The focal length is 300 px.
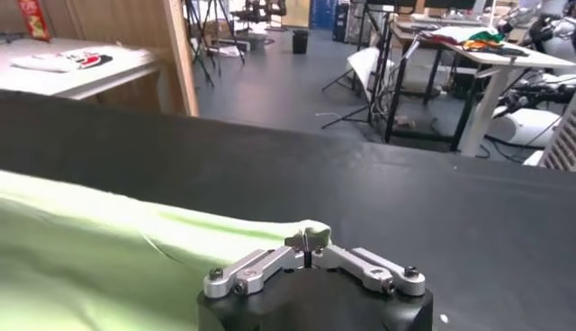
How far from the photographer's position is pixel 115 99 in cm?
120.4

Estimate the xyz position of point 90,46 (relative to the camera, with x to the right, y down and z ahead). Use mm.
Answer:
(-755, -468, 1107)

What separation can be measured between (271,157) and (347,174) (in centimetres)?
12.2

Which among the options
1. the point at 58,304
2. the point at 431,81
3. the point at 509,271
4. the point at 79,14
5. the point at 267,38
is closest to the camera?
the point at 58,304

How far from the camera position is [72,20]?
4.372 feet

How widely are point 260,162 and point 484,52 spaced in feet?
4.272

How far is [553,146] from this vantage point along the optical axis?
108.4 centimetres

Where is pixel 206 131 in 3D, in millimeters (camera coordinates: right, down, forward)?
(-153, -70, 539)

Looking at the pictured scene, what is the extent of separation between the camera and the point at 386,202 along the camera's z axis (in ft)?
1.272

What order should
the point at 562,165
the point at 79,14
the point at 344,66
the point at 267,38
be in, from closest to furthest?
1. the point at 562,165
2. the point at 79,14
3. the point at 344,66
4. the point at 267,38

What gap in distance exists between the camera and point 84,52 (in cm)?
97.3

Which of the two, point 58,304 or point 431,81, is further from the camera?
point 431,81

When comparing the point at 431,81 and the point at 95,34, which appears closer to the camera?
the point at 95,34

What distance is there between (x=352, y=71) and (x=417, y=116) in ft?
4.190

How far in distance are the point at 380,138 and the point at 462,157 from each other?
185.3 cm

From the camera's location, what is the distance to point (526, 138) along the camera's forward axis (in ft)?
7.151

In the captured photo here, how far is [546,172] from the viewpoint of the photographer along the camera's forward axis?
18.22 inches

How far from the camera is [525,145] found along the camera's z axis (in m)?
2.207

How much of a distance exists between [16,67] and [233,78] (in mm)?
2788

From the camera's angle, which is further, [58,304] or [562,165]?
[562,165]

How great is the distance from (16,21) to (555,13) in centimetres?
306.7

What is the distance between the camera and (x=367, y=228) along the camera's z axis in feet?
1.141

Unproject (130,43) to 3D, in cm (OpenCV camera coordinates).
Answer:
(-73.2, -58.0, 134.6)
